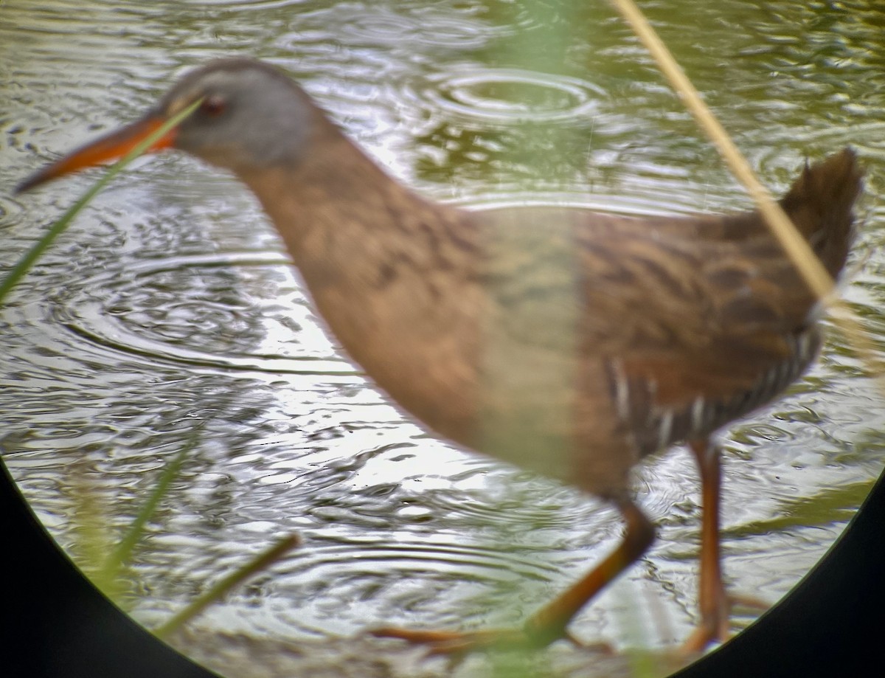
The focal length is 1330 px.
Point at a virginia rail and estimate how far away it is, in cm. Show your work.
Location: (527, 307)
Edges: (112, 133), (757, 406)
Apparent size = sqrt((757 - 112)^2 + (406 - 133)^2) = 700 px
Real size ≈ 16.3 cm
Depth = focal length * real size / apparent size = 1330 * 16.3 / 700 = 31.0 cm
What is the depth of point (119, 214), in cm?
32.7
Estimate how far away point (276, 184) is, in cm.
29.8
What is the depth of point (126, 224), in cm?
32.8
